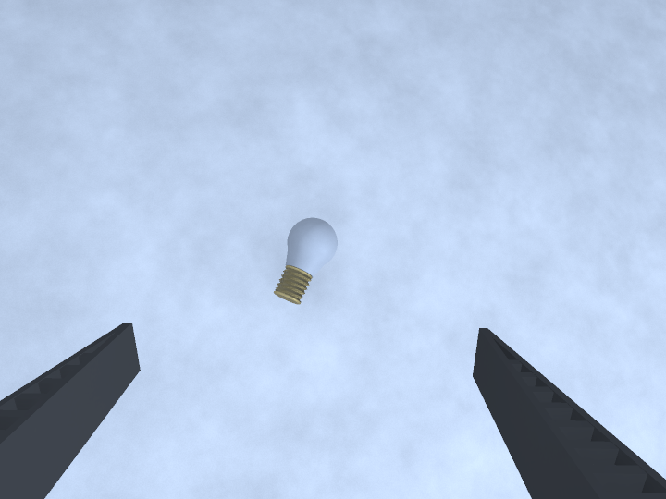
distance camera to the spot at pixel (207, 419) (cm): 32.6
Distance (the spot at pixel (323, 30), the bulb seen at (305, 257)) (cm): 26.1
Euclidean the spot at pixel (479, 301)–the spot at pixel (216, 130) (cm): 30.4
